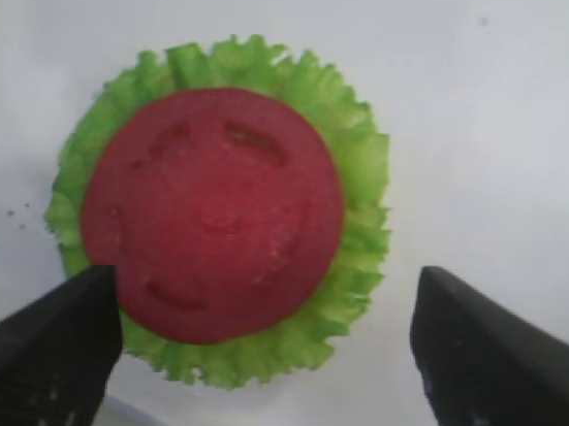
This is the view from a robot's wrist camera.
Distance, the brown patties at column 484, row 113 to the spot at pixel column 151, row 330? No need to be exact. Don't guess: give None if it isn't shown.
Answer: None
Where in the image do you see the lettuce, and how far from the camera (in centimeters)? Don't guess: give None if it isn't shown.
Answer: column 355, row 154, 16 centimeters
What's the range from the camera to the spot at pixel column 318, row 117? No need to be exact.
Answer: 16 centimeters
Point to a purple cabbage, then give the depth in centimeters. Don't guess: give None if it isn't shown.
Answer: None
Find the tomato slice and give the pixel. Don't guess: give None if it isn't shown.
Answer: column 211, row 210
